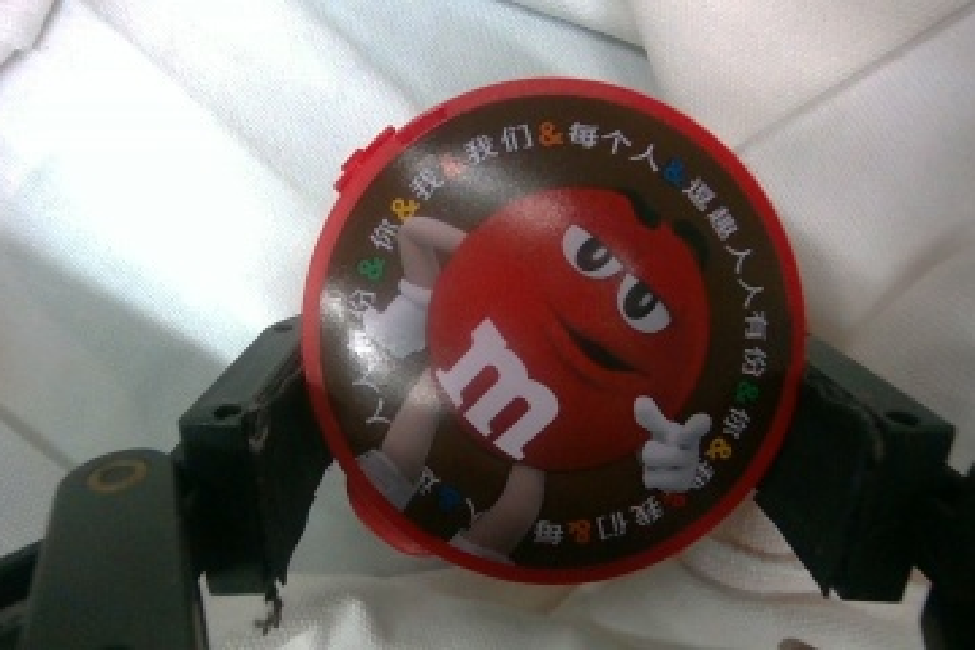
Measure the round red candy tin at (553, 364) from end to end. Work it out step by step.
Actual size ≈ 6.7 cm
Edge pixels: (553, 79), (553, 580)
Size in pixels = 580 - 79 = 501 px
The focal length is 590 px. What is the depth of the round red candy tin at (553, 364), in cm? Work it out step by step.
Distance = focal length · actual size / size in pixels = 590 · 6.7 / 501 = 7.9 cm
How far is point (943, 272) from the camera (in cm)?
9.7
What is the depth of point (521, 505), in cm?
8.1
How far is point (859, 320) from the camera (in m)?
0.106
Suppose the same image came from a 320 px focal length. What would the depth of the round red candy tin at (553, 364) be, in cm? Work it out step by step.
Distance = focal length · actual size / size in pixels = 320 · 6.7 / 501 = 4.3 cm
